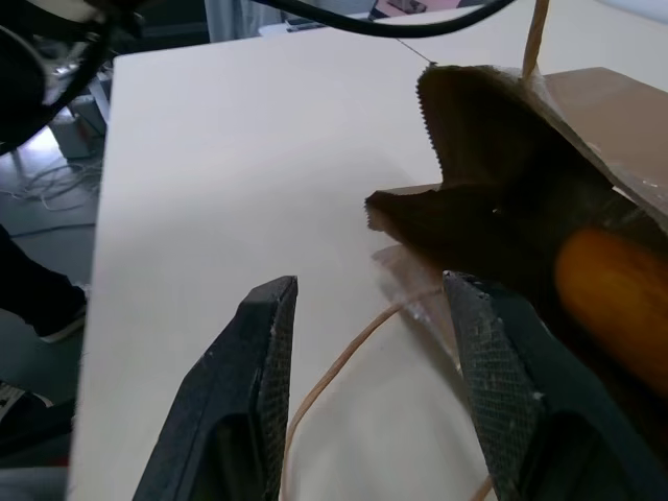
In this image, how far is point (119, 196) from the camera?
32.6cm

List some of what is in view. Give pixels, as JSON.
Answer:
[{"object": "tan cord handle", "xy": [344, 359]}]

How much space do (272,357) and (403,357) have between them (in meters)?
0.148

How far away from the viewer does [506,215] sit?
0.234 meters

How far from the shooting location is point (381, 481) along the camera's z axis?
0.166 meters

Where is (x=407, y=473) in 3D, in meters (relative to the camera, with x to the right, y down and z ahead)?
(0.032, 0.092, 0.168)

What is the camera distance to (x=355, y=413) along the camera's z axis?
18.6 cm

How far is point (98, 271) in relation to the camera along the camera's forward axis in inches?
10.50

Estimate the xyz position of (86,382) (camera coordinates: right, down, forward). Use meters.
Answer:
(-0.125, 0.068, 0.209)

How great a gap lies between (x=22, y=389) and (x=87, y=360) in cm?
93.5

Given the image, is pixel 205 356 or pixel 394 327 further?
pixel 394 327

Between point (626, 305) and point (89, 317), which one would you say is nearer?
point (626, 305)

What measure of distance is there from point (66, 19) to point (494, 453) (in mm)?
238

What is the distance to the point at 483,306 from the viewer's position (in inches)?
3.05

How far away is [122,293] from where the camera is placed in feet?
0.823

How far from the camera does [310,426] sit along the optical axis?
0.597 feet

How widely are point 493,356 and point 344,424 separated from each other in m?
0.127

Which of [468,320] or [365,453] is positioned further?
[365,453]
